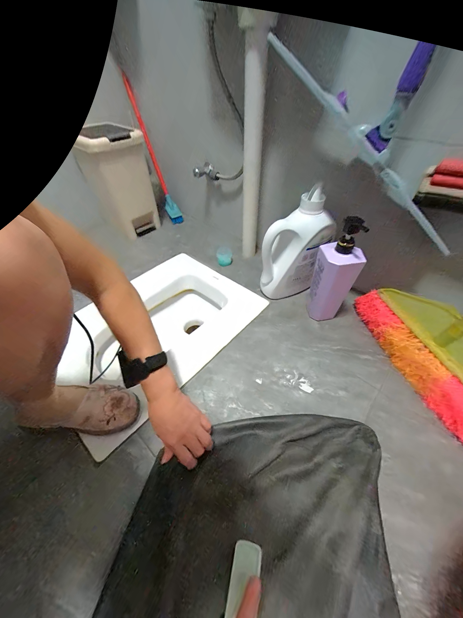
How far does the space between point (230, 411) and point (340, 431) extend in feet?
0.70

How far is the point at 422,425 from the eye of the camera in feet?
1.44

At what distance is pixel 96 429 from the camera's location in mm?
417

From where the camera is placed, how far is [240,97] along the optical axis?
0.62m

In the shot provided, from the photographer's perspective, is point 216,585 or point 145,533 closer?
point 216,585

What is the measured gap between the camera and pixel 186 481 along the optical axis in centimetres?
39.6

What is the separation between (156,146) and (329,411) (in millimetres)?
1178

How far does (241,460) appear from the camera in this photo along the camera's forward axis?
1.292 feet

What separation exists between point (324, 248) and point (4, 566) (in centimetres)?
78.5

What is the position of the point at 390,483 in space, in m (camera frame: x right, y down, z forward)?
(0.278, 0.306, 0.386)

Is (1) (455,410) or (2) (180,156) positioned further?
(2) (180,156)

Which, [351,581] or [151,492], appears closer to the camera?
[351,581]

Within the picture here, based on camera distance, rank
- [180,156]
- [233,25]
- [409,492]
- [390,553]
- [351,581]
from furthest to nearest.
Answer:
1. [180,156]
2. [233,25]
3. [409,492]
4. [390,553]
5. [351,581]

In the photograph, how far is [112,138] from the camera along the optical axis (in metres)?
0.72

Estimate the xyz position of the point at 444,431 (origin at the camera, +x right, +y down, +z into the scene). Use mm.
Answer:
(417, 240, 430)

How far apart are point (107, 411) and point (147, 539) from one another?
0.712 feet

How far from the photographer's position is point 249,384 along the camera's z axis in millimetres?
512

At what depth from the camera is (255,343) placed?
1.918 feet

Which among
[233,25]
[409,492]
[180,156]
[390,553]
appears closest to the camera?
[390,553]

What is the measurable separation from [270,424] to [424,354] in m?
0.36

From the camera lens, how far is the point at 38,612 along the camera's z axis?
0.30 m

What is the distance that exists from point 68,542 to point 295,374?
49.5 cm

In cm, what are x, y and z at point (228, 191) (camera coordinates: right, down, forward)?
(-1.1, -47.0, 88.2)
